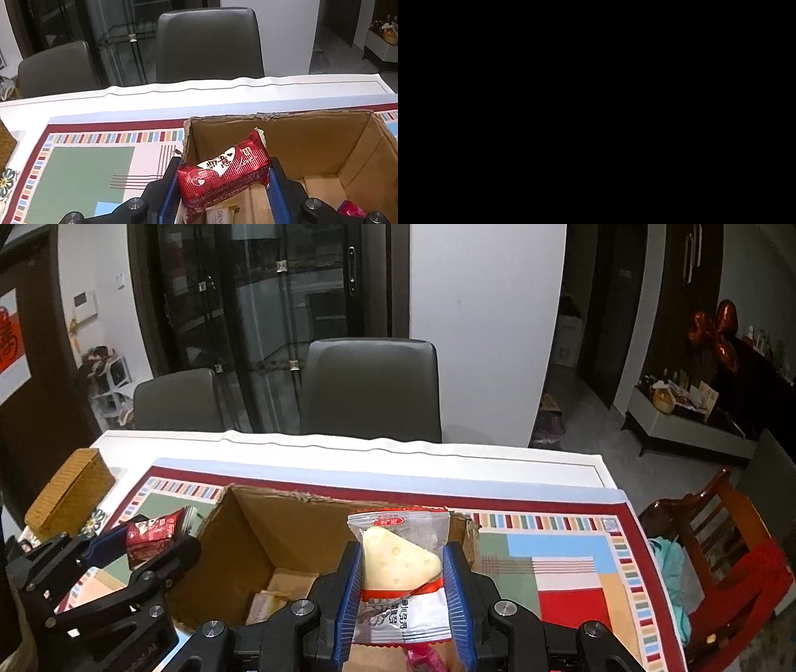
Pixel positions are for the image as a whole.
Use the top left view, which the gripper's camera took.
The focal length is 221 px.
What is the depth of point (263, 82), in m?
0.546
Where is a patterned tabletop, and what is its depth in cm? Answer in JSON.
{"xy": [83, 178], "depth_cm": 33.3}
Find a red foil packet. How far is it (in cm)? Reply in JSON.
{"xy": [223, 174], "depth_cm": 9.8}
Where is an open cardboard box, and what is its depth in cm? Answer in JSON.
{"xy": [387, 156], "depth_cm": 20.0}
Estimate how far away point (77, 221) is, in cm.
6.0
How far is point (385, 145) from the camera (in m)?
0.205
